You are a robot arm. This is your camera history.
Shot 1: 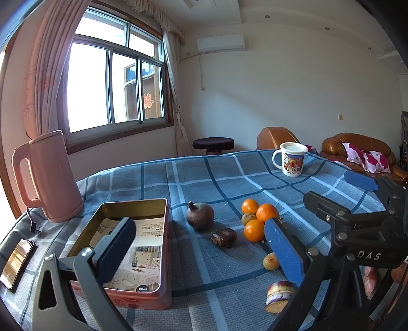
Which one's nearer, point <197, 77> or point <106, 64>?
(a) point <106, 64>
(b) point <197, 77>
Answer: a
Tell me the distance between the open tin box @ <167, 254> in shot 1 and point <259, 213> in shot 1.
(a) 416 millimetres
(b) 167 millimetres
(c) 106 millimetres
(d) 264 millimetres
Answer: b
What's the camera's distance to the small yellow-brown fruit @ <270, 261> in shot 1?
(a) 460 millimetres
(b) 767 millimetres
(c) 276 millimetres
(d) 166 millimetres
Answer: d
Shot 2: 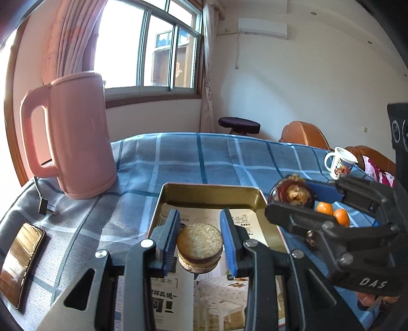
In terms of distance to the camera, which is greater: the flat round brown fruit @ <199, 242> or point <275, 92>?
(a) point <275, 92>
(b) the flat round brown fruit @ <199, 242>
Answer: a
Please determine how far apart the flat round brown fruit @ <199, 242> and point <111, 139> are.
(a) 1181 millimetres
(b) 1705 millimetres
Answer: a
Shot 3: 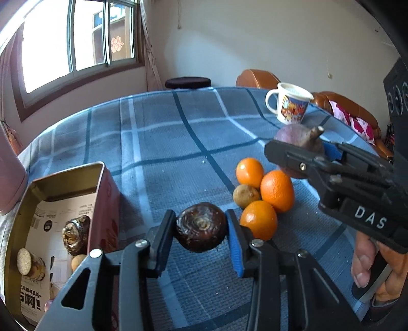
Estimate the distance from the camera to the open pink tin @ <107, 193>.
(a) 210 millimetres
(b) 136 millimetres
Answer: b
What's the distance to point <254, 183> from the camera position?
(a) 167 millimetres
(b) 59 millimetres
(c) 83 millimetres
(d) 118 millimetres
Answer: a
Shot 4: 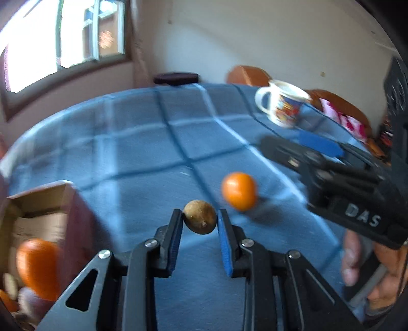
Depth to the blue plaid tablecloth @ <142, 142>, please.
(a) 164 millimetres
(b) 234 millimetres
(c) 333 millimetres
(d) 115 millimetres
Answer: b
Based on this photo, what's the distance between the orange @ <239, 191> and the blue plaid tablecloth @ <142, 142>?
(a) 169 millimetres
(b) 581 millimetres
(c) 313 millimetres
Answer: a
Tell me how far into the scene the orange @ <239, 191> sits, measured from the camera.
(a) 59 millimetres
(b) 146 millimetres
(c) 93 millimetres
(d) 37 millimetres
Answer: b
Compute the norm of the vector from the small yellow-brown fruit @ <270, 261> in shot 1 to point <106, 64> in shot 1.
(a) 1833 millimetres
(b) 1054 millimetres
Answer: a
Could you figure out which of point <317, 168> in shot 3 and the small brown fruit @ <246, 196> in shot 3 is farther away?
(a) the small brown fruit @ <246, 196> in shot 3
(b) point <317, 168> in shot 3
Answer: a
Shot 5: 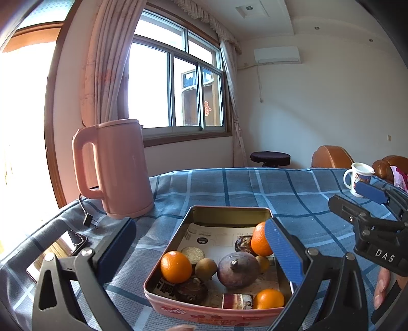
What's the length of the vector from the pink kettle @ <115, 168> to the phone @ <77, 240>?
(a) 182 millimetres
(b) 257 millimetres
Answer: a
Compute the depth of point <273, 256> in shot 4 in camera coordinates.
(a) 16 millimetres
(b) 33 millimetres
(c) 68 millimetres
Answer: c
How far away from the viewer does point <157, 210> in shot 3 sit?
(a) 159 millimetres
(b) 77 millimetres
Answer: a
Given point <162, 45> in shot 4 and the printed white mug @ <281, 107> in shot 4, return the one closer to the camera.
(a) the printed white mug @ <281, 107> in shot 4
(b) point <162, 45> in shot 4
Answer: a
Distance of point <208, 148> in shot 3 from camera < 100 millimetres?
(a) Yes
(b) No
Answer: b
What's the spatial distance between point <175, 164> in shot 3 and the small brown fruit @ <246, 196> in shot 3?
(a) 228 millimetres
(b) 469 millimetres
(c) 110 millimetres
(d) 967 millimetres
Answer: c
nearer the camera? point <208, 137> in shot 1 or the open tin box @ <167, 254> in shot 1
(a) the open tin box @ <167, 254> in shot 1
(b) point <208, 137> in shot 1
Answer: a
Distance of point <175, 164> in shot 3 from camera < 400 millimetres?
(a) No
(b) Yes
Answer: b
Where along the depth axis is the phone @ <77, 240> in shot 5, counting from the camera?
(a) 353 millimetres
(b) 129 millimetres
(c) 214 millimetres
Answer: c
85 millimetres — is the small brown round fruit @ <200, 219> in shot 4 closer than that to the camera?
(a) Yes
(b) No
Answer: b
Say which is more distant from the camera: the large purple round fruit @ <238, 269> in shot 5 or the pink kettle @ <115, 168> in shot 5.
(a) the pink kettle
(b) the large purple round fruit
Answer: a
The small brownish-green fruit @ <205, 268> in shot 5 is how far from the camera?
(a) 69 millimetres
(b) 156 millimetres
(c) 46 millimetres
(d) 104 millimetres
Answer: b
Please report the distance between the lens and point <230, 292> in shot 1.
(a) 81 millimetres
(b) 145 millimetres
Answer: b
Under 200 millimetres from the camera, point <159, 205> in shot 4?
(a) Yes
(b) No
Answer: a
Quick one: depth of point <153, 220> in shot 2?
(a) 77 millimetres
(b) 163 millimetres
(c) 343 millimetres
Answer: b
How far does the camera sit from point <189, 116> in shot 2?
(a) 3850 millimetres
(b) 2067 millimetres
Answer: b
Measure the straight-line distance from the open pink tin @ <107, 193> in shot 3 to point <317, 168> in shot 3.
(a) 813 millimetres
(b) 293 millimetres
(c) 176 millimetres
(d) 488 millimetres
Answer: c
